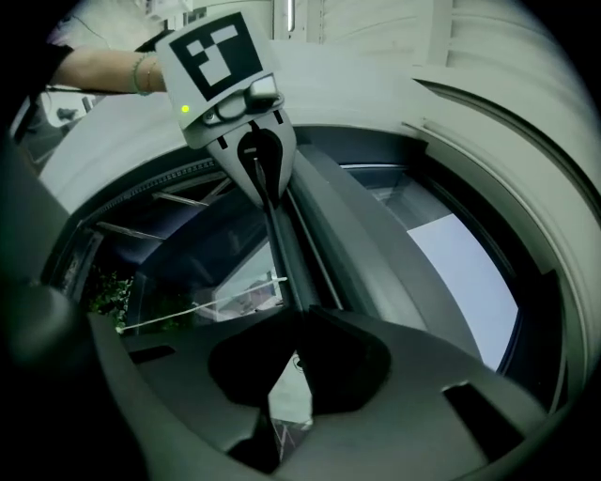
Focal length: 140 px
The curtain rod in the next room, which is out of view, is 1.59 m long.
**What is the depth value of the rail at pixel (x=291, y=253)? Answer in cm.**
13.8 cm

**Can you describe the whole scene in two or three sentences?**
A wide, fisheye view with dark corners looks past dark gripper jaws towards a window-like area with a dark frame, pale walls and some greenery beyond the glass. At the top, a person's arm with a bracelet reaches in beside a pale device bearing a black-and-white square marker and a small glowing yellow-green light. A thin pale cord or stick stretches across the left side of the view.

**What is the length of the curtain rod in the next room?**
The curtain rod in the next room is 1.59 m long.

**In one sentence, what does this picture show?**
It shows a fisheye view from a gripper facing a dark-framed window area, with a person's arm and a pale device carrying a black-and-white marker at the top.

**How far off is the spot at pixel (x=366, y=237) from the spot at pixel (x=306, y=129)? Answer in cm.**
37.6 cm

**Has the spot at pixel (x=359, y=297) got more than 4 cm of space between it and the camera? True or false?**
true

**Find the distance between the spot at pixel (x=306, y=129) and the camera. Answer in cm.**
34.5 cm

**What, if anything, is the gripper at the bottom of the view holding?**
Nothing that can be clearly seen.

